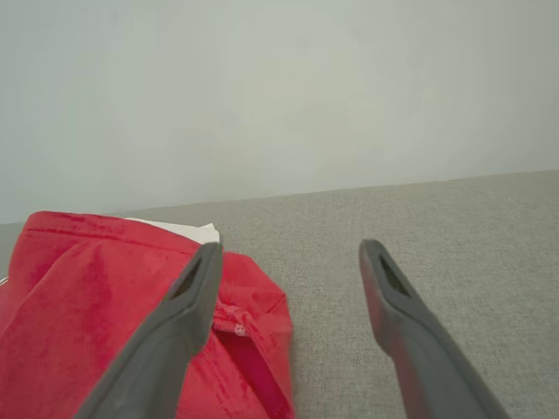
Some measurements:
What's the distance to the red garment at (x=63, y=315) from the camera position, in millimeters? 224 millimeters
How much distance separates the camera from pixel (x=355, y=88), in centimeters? 51.9 centimeters
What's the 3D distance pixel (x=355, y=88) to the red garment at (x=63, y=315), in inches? 18.1 inches
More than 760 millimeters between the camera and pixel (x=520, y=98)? no
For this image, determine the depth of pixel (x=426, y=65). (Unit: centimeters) 48.8 centimeters
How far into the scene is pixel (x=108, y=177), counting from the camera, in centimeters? 65.9 centimeters
